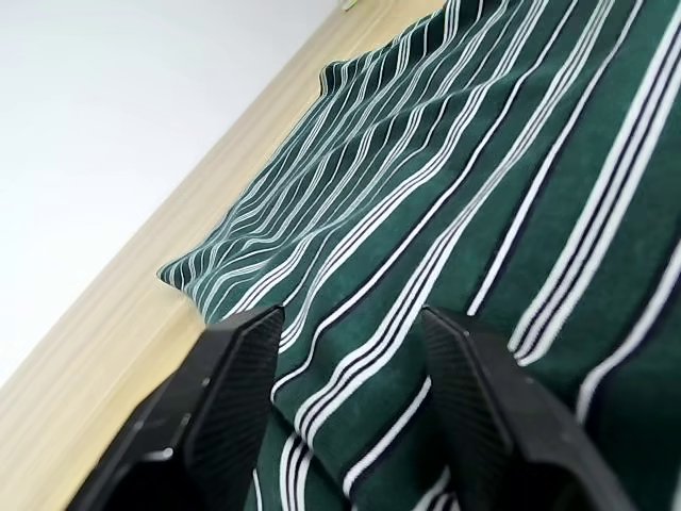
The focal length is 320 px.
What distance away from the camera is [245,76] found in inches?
26.15

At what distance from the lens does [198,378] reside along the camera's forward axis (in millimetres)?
61

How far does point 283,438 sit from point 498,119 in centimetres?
16.5

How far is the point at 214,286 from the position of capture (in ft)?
0.78

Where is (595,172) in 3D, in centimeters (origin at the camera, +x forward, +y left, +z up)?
(10.0, -7.8, 3.2)

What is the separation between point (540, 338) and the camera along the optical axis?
88 mm

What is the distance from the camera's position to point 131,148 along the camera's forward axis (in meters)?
0.58

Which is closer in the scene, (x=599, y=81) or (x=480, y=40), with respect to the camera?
(x=599, y=81)

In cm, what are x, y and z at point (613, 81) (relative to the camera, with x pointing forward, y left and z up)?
(11.3, -9.5, 6.9)

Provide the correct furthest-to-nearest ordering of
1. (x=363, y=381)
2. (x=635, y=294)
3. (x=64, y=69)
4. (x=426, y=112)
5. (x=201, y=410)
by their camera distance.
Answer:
(x=64, y=69) > (x=426, y=112) > (x=363, y=381) > (x=635, y=294) > (x=201, y=410)

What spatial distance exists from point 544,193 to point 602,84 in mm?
51

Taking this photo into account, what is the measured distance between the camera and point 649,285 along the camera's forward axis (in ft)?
0.26

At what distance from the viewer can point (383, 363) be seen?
108mm

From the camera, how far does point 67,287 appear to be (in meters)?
0.56

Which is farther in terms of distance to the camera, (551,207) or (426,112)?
(426,112)

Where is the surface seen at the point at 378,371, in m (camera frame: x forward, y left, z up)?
(0.107, -0.011, -0.032)

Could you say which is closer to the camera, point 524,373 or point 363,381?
point 524,373

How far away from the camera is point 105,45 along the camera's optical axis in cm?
53.1

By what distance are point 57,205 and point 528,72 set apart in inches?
26.68

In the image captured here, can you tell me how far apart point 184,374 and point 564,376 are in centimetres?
8.7

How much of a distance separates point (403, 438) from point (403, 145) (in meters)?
0.17

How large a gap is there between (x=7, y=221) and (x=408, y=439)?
0.69 meters

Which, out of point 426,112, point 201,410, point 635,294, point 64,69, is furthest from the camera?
point 64,69
